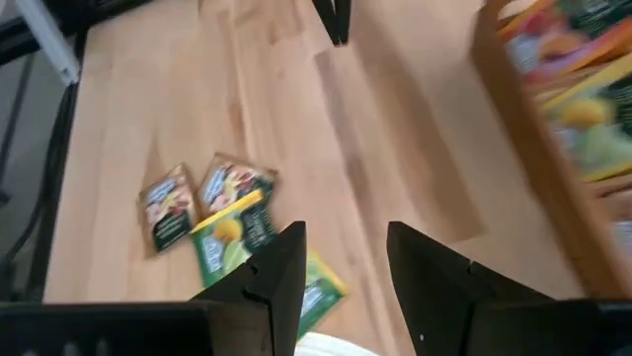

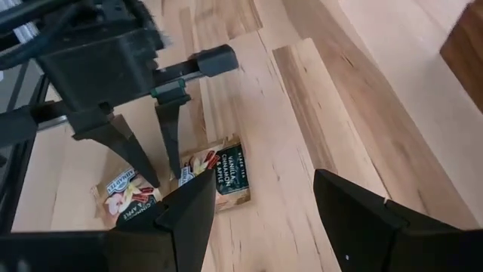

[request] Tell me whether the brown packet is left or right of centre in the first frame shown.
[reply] Left
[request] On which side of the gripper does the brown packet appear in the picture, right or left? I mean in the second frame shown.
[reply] Left
